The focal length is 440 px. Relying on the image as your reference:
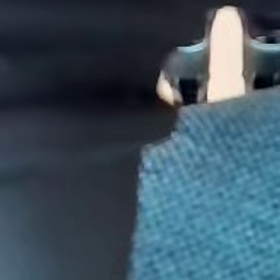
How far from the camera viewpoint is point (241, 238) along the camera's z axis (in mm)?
94

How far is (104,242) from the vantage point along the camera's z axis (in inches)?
2.38

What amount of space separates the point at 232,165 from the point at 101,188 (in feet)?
0.16

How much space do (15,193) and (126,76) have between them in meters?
0.02

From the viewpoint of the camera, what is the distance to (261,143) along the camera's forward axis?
0.10 metres

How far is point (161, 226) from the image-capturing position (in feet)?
0.31

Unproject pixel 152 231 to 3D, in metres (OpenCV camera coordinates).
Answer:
(0.002, 0.019, 0.093)

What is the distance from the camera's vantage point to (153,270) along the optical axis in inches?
3.50

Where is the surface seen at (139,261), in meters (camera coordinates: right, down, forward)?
(0.000, 0.025, 0.089)

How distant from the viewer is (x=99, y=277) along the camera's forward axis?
6.0 cm

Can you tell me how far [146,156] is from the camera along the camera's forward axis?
102mm

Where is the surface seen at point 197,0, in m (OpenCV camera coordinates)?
(0.008, -0.019, 0.066)

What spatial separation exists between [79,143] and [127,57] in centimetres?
1.3

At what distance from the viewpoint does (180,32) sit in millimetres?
65

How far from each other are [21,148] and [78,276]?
0.060 feet

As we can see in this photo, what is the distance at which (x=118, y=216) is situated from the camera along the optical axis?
0.203ft

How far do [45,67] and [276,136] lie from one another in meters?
0.07
